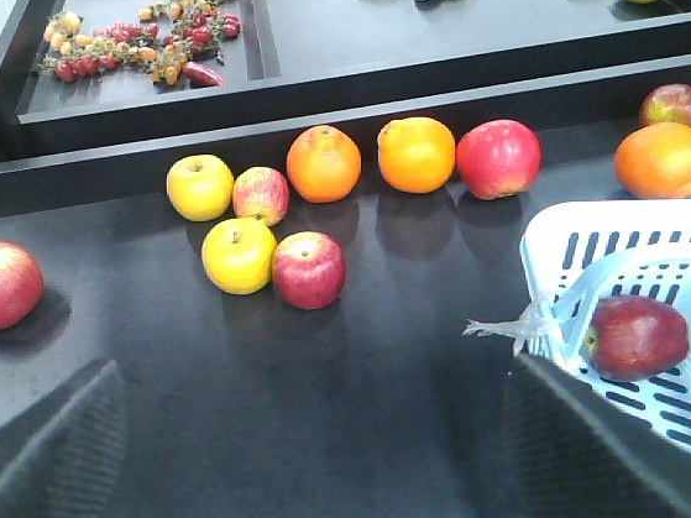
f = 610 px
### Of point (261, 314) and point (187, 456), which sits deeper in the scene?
point (261, 314)

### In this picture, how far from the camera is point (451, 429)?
0.545 meters

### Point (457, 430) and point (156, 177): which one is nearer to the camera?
point (457, 430)

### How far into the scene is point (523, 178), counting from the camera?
0.698 meters

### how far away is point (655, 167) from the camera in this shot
0.676 meters

